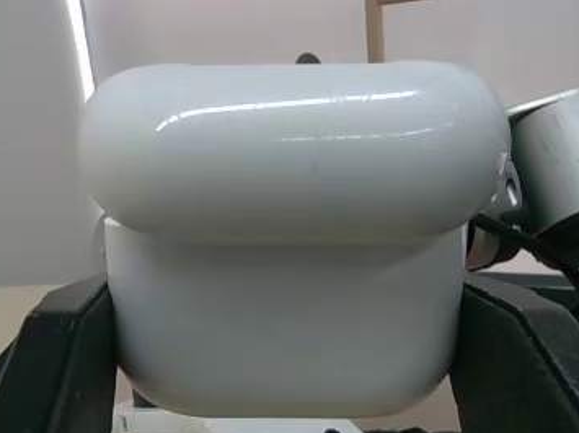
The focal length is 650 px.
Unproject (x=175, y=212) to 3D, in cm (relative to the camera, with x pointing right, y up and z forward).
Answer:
(-1.4, 0.0, 7.5)

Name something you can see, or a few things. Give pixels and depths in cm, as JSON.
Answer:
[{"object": "case", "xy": [284, 259], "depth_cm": 8.5}]

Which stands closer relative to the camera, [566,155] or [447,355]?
[447,355]

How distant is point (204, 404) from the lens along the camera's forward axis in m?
0.091

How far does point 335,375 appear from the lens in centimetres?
9.1

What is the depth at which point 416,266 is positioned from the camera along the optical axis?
87mm

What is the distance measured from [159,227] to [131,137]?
0.038 ft

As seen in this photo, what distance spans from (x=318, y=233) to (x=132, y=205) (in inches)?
0.89

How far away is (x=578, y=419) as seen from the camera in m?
0.065

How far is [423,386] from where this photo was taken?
9.3cm

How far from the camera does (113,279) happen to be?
0.088 m

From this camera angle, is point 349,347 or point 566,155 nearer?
point 349,347

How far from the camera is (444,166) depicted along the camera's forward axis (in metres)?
0.075

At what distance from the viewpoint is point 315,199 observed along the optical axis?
0.075 metres

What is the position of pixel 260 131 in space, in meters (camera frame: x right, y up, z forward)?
(-0.003, 0.010, 0.074)

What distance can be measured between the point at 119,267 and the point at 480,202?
0.154 ft

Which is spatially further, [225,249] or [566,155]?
[566,155]

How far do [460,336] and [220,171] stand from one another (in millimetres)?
46
